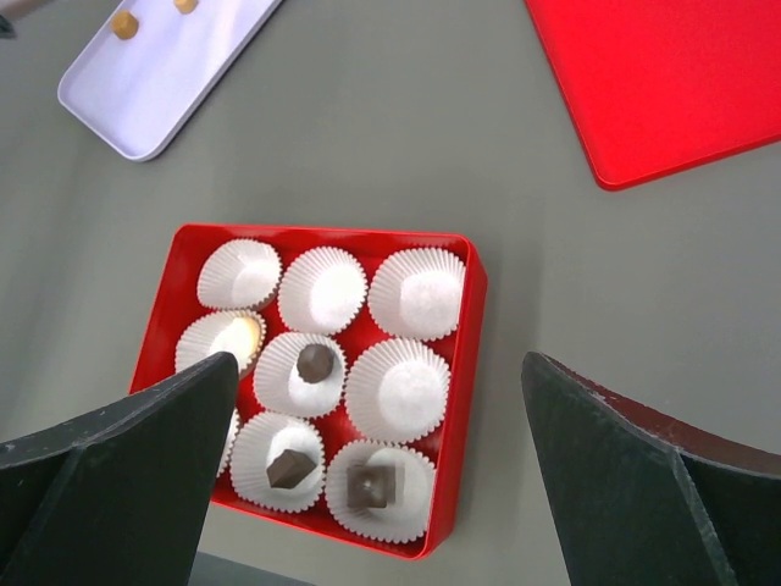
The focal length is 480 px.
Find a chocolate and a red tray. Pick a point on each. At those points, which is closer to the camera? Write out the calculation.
Chocolate: at (291, 466), depth ~ 33.9 cm
Red tray: at (177, 308), depth ~ 39.5 cm
Compare the depths: 33.9 < 39.5
Closer: chocolate
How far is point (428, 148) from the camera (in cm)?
40.6
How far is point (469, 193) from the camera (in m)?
0.383
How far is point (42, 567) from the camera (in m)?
0.066
